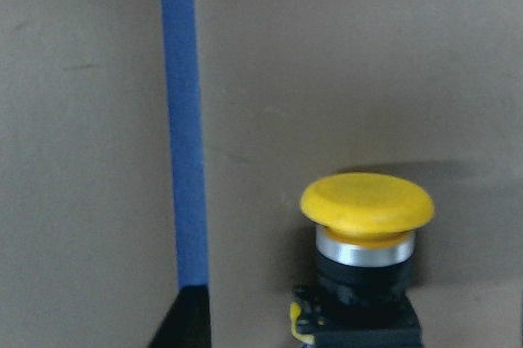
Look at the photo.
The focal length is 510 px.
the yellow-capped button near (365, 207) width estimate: 1.5 in.
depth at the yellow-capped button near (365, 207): 5.5 in.
